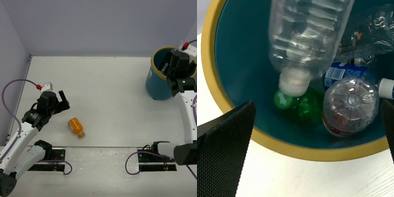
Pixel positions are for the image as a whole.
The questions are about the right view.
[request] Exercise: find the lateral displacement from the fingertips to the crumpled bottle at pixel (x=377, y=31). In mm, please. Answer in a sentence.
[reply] The horizontal offset in the image from the tool tip to the crumpled bottle at pixel (x=377, y=31) is 80 mm to the right.
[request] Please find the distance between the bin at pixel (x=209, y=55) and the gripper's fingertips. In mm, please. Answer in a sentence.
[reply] The Euclidean distance from the gripper fingertips to the bin at pixel (x=209, y=55) is 124 mm.
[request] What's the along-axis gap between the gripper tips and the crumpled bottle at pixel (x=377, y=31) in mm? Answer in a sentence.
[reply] The along-axis distance from the fingertips to the crumpled bottle at pixel (x=377, y=31) works out to 154 mm.
